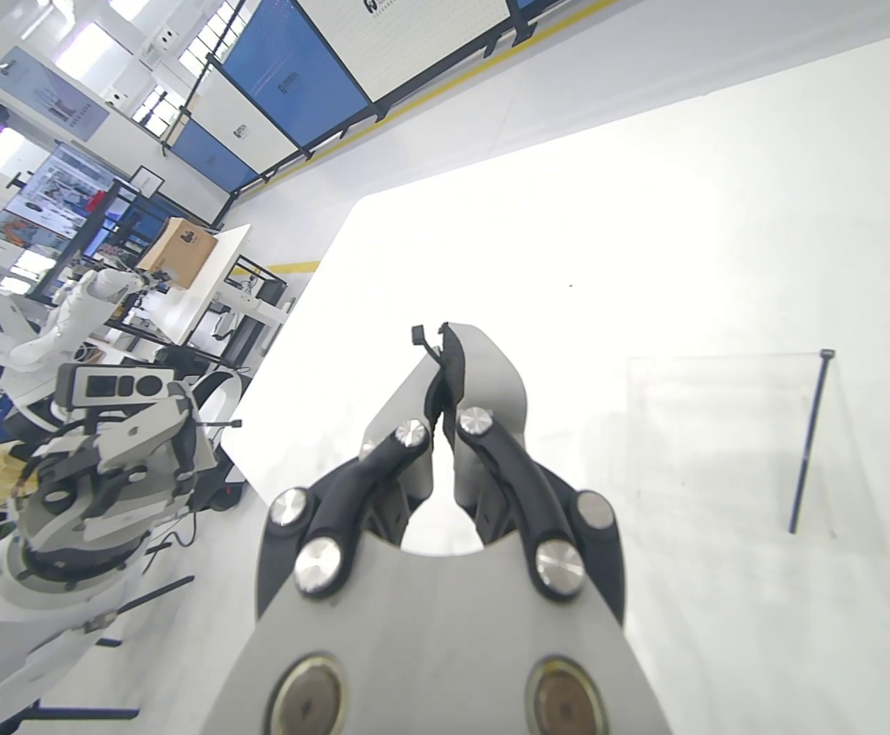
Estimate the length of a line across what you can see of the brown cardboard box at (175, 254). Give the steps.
Real size ≈ 30.9 cm
Edge pixels: (165, 272), (195, 224)
Apparent size = √((195 - 165)² + (272 - 224)²) = 57 px
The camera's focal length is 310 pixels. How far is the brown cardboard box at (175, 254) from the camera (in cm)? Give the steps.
Distance from the camera = focal length × real size / apparent size = 310 × 30.9 / 57 = 168.1 cm
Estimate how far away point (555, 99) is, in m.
1.545
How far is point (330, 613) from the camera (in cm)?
5.1
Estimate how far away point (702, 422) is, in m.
0.211
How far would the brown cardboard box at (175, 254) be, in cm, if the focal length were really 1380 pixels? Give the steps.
Distance from the camera = focal length × real size / apparent size = 1380 × 30.9 / 57 = 748.1 cm
